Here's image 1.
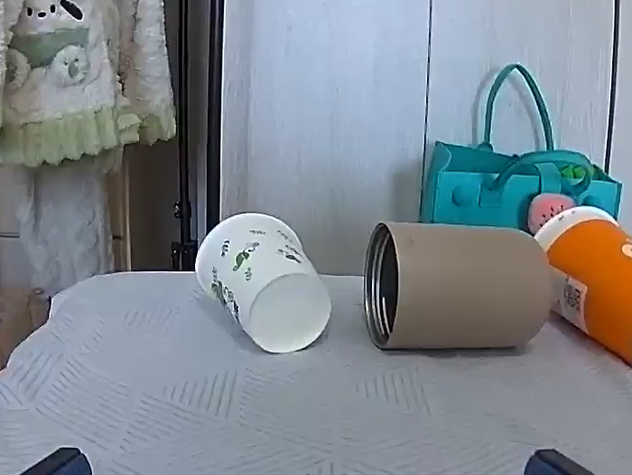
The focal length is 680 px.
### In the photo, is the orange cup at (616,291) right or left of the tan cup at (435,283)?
right

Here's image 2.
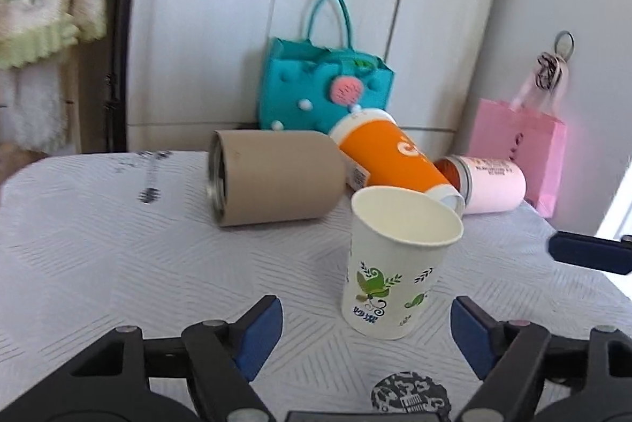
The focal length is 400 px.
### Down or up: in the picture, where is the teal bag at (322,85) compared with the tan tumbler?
up

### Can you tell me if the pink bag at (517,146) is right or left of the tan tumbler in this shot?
right

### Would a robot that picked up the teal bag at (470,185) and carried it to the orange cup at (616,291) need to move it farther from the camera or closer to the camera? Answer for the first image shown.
closer

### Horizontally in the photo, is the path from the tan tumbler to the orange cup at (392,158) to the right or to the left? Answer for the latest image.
right

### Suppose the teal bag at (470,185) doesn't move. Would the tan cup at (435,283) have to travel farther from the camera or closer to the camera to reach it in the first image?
farther

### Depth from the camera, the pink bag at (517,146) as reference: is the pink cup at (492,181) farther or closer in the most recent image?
closer

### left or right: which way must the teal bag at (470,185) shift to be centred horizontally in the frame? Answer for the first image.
left

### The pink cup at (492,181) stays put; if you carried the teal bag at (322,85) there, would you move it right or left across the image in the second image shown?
right

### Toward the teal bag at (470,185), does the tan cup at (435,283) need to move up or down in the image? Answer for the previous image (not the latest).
up

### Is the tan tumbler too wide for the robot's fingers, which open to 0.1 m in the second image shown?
no

